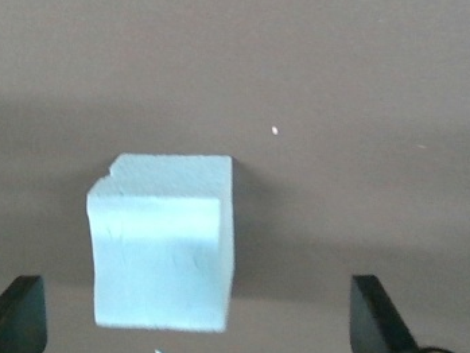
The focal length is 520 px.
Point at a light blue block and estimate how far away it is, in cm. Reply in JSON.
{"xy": [159, 214], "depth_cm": 22.0}
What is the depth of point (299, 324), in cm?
28.7
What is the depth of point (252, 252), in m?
0.280
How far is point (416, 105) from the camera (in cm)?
25.7
